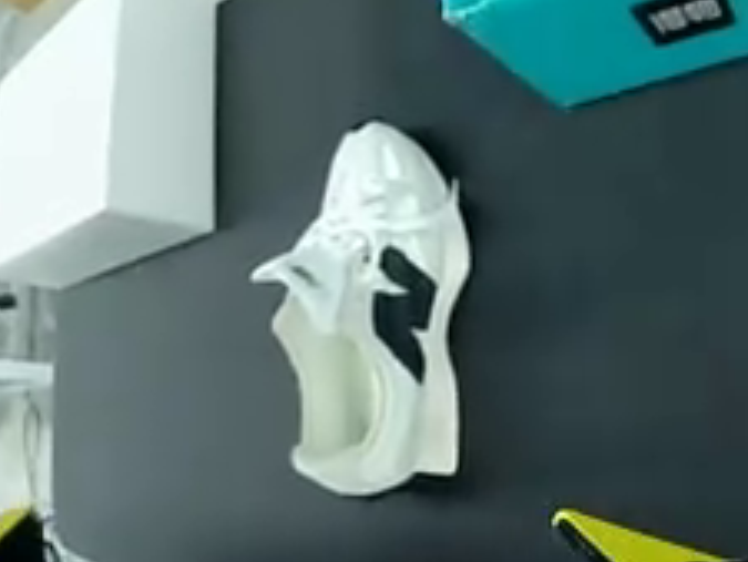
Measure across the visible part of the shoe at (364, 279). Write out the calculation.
Physical size: about 27.1 cm
Edge pixels: (337, 145), (405, 484)
Size in the image = sqrt((405 - 337)^2 + (484 - 145)^2) = 346 px
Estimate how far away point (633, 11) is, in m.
0.353
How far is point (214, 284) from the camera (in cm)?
75.6
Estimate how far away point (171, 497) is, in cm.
76.0
